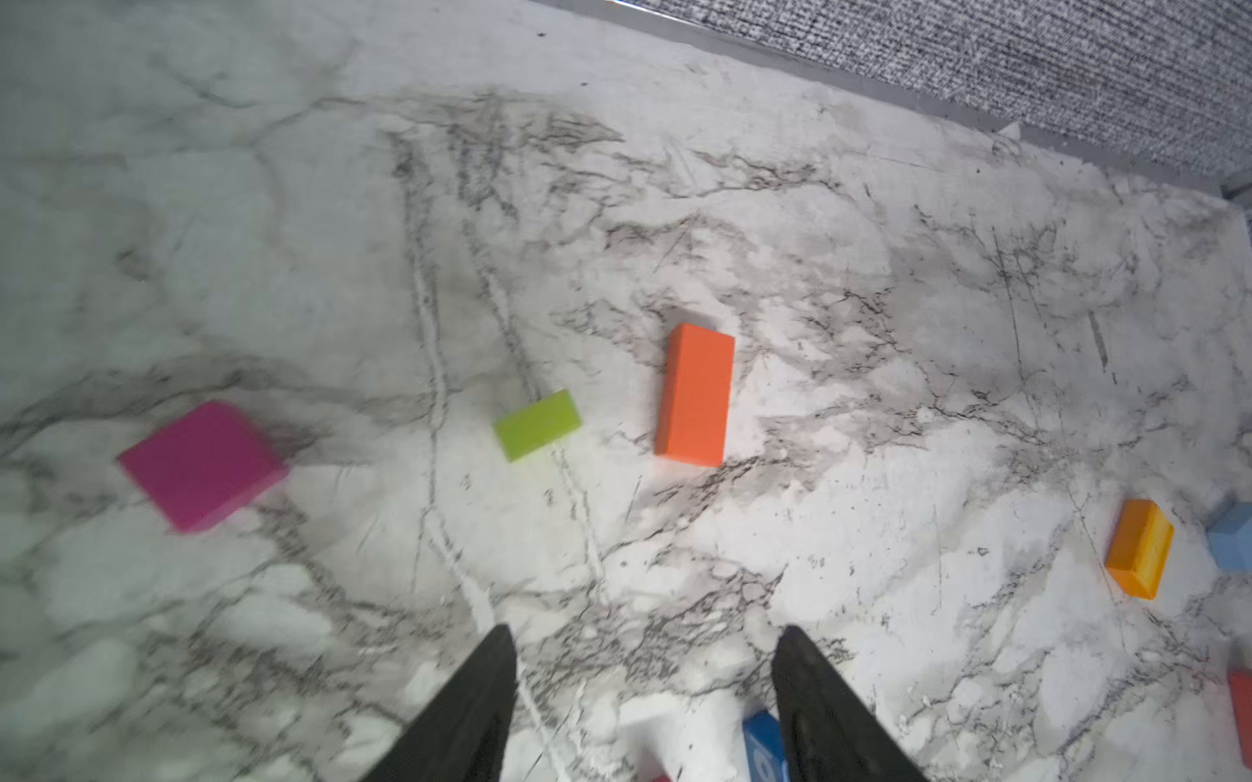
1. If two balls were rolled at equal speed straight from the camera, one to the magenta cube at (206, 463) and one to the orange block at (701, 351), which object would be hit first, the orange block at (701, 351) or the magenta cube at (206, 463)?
the magenta cube
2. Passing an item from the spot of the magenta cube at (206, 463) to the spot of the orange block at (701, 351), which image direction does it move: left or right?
right
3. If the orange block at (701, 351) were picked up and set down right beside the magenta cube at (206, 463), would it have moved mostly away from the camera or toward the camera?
toward the camera
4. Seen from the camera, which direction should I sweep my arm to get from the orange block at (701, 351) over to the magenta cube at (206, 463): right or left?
left
